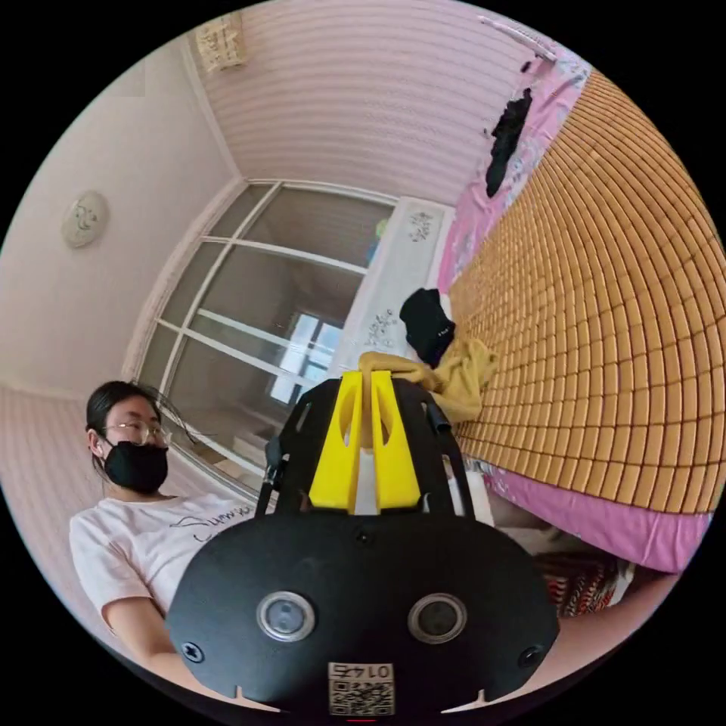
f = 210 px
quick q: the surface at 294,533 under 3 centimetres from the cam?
No
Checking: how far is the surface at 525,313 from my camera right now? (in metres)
~0.390 metres
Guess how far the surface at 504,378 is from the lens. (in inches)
~16.7 inches
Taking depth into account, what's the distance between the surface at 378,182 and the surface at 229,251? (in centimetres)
~151.4 centimetres
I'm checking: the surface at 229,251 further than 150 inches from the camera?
No
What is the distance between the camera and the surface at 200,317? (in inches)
~60.7 inches
